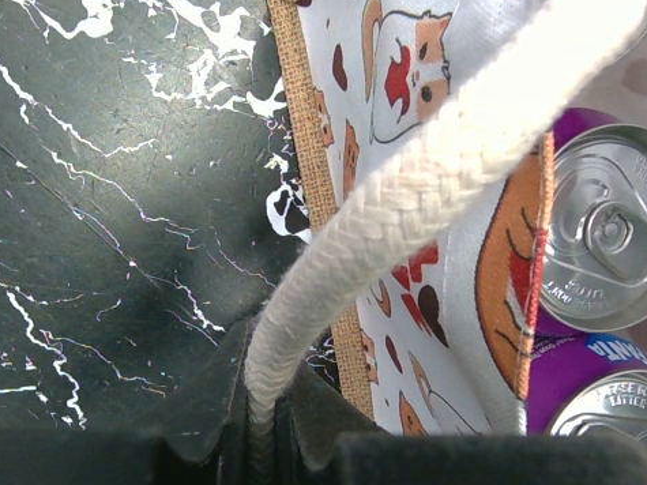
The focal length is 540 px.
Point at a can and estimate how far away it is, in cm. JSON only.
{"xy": [625, 206], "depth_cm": 13.5}
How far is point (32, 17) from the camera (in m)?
0.205
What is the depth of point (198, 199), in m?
0.228
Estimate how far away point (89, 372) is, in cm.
23.0
